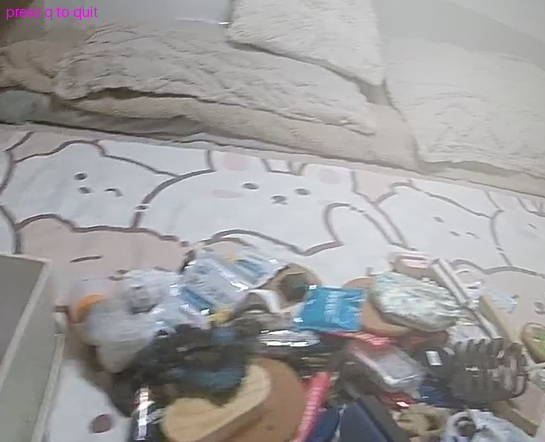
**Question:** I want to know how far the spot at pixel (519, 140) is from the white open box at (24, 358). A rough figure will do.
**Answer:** Roughly 115 cm

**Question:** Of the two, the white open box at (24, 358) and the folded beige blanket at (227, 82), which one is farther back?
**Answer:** The folded beige blanket

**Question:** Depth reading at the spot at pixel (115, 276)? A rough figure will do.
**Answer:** Roughly 48 cm

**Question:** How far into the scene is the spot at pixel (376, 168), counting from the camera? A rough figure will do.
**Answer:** Roughly 91 cm

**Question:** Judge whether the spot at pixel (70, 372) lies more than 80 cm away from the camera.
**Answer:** Nope

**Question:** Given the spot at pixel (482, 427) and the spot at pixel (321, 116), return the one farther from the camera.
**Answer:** The spot at pixel (321, 116)

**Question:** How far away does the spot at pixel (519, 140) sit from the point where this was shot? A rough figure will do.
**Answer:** Roughly 100 cm

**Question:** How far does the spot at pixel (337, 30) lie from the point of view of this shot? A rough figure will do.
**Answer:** Roughly 100 cm

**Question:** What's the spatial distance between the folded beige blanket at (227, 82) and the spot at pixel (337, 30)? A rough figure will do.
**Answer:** Roughly 33 cm

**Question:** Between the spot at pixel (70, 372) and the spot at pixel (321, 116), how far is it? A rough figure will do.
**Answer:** Roughly 73 cm

